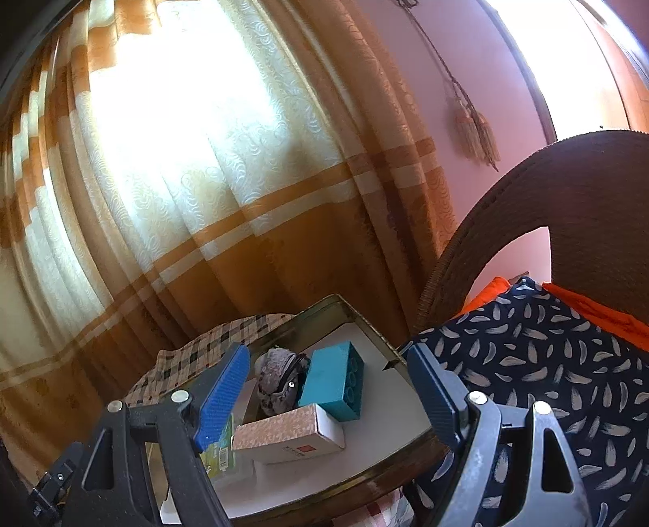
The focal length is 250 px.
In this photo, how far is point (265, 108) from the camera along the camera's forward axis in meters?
0.43

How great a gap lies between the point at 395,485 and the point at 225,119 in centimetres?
58.3

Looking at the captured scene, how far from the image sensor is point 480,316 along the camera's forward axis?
0.30 m

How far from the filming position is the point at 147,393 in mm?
364

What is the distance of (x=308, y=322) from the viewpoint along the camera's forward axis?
0.28m

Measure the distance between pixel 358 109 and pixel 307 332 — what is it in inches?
13.52

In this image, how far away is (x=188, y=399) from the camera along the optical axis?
68 mm

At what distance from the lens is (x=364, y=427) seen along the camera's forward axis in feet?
0.54

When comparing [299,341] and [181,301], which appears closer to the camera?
[299,341]

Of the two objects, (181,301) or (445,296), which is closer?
(445,296)

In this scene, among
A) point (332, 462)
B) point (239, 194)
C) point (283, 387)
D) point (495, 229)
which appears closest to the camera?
point (332, 462)

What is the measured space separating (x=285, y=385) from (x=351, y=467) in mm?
91

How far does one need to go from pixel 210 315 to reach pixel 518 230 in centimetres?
69.6

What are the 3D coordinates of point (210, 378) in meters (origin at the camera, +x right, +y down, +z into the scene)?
(-0.044, 0.037, 0.082)

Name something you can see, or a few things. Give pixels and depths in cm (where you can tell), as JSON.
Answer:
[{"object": "wicker chair", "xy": [568, 182]}, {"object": "grey stone", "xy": [278, 377], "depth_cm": 20.1}, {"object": "dark patterned cushion", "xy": [547, 365]}, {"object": "pink patterned box", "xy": [284, 433], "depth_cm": 14.3}, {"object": "teal brick", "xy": [332, 379], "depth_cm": 18.3}]

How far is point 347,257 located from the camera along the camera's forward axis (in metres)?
0.53

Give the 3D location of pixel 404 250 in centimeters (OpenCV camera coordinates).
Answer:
(13.5, -5.1, 42.3)

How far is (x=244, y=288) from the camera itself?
530 mm
